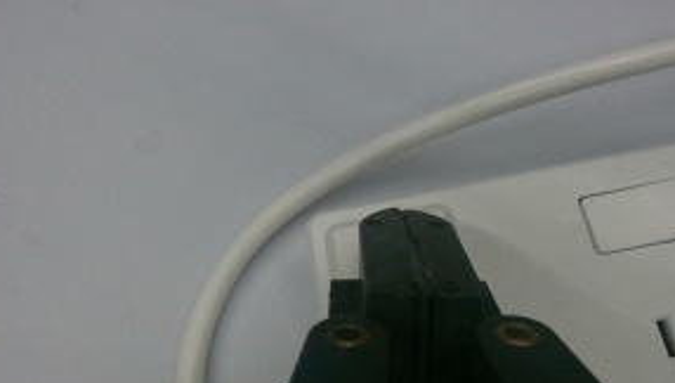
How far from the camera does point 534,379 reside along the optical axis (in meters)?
0.059

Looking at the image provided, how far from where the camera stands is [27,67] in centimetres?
17.7

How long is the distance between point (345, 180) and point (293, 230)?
0.067 ft

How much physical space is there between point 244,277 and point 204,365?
0.97 inches

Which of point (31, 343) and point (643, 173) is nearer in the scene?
point (643, 173)

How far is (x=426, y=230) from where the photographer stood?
0.090 m

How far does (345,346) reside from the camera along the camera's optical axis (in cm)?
6.7

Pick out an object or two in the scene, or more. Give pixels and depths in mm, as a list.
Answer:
- power strip [621,235]: 109 mm

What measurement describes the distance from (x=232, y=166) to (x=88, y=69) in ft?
0.208

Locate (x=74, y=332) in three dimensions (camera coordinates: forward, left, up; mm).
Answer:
(139, 71, -38)

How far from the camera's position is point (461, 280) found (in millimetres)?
75

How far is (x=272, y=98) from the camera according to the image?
162mm

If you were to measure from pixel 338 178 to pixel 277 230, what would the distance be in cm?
2.2

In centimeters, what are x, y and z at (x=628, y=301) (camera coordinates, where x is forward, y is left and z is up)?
(10.4, -6.1, -2.3)

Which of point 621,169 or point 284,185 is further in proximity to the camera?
point 284,185

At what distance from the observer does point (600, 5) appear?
163 millimetres

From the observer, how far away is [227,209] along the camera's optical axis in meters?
0.149
